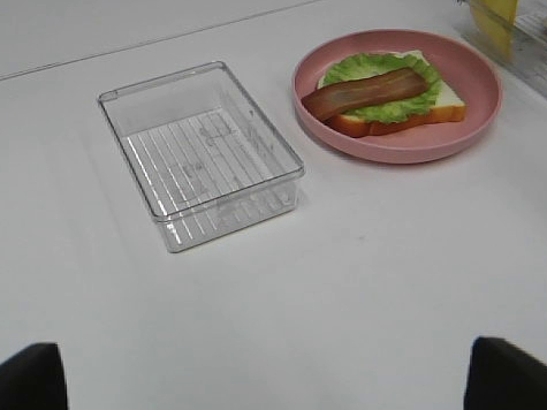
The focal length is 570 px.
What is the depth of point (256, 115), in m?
0.53
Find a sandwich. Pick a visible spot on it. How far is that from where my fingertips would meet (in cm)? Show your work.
Where the fingertips would meet: at (264, 379), depth ≈ 12.1 cm
Sandwich: at (371, 93), depth ≈ 56.2 cm
Ahead = object depth − fingertip depth = 56.2 − 12.1 = 44.1 cm
Right of the fingertips ≈ 10.6 cm
Down from the fingertips ≈ -16.6 cm
Total distance = √(ahead² + right² + down²) = √(44.1² + 10.6² + (-16.6)²) = 48.3 cm
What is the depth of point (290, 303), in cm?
43.9
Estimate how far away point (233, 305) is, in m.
0.44
